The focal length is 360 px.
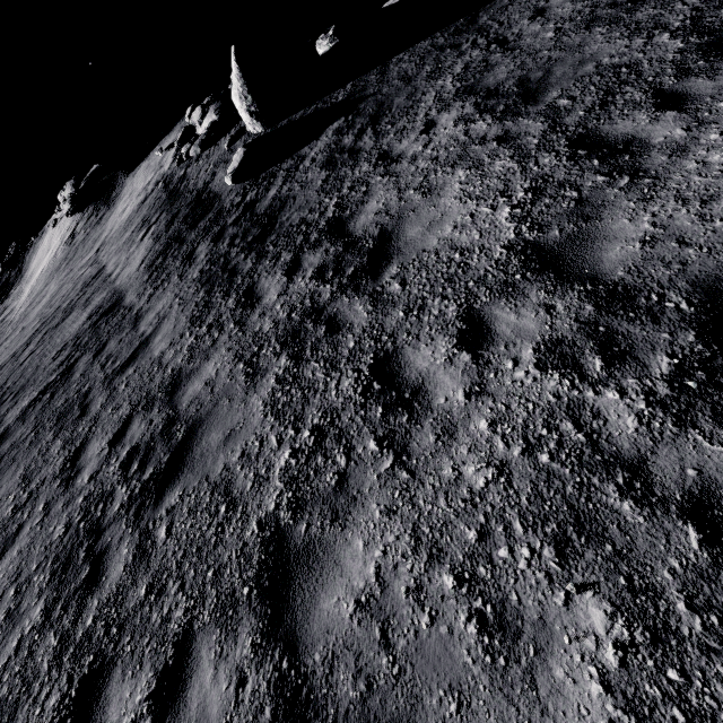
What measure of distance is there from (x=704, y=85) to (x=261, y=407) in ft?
22.4

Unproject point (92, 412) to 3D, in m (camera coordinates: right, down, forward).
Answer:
(-5.27, 1.00, 7.07)

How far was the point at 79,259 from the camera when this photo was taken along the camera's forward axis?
56.5 ft

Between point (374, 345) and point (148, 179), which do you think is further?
point (148, 179)

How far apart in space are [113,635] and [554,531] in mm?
4213

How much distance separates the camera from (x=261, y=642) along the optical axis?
2.87 m

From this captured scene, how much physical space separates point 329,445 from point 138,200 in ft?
61.2

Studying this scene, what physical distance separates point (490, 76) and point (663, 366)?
7.59 meters

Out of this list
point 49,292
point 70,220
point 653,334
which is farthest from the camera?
point 70,220

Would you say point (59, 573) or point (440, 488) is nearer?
point (440, 488)

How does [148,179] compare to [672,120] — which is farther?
[148,179]

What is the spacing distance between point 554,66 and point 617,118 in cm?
265

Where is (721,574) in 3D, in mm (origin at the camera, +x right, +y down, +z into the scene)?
(1915, 1133, 1924)

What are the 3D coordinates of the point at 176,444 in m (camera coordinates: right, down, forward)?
(-2.59, 1.17, 5.07)

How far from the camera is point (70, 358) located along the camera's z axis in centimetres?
969

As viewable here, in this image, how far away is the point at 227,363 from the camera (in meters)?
5.79

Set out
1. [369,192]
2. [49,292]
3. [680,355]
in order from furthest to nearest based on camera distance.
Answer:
[49,292], [369,192], [680,355]

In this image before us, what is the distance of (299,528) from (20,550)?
16.2 ft

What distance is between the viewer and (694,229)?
3.31 metres

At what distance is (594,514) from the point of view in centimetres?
235

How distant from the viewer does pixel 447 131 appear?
6910 mm

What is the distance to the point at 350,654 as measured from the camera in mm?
2520

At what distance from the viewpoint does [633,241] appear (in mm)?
3557
